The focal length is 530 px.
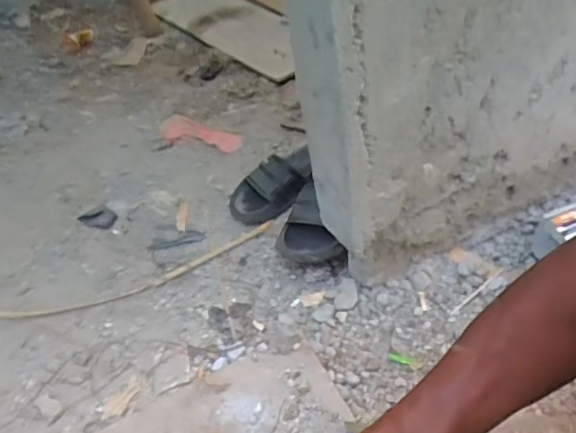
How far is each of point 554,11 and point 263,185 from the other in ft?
1.86

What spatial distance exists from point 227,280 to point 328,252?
19.2 cm

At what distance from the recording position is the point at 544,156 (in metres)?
0.77

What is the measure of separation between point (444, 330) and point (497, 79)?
0.36 meters

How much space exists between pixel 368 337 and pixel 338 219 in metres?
0.19

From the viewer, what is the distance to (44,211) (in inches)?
43.52

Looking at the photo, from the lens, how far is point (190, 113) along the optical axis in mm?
1296

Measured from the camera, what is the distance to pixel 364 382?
0.73 metres

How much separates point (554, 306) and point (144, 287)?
0.70 metres

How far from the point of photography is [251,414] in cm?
71.3

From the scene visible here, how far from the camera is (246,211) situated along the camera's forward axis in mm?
1008

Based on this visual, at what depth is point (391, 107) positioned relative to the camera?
597 millimetres

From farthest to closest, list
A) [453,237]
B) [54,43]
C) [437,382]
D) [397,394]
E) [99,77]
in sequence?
[54,43] > [99,77] > [453,237] > [397,394] > [437,382]

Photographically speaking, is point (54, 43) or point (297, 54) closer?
point (297, 54)

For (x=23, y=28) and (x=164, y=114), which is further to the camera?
(x=23, y=28)

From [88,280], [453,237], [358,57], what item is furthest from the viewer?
[88,280]

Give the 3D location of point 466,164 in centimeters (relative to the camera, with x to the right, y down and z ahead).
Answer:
(24.0, -7.0, 70.8)

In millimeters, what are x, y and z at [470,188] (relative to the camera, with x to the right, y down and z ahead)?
(261, -40, 752)

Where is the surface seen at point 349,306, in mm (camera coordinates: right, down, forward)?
(95, 138, 814)

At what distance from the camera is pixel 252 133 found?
122.4 cm

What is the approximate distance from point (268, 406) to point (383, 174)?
1.143 ft

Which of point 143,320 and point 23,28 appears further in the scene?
point 23,28

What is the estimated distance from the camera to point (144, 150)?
1219mm
